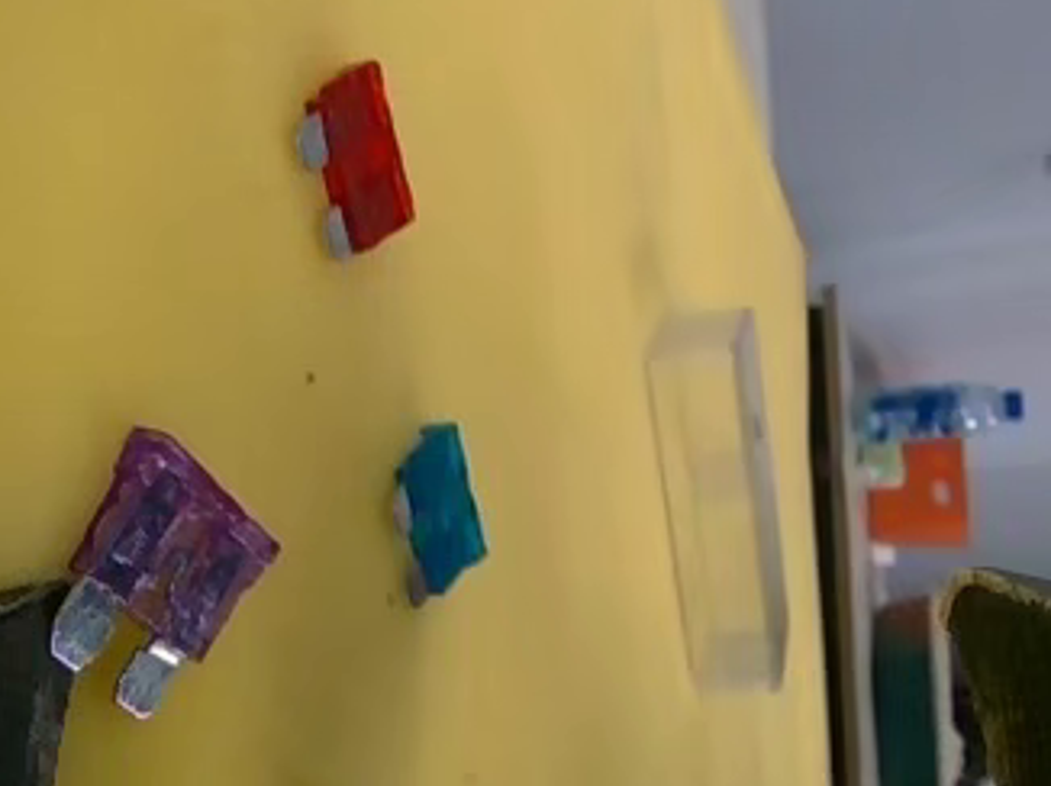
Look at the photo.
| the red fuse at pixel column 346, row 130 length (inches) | 0.8 |
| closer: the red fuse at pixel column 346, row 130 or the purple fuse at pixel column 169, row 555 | purple fuse |
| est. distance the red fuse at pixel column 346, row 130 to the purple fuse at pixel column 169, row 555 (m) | 0.062 |
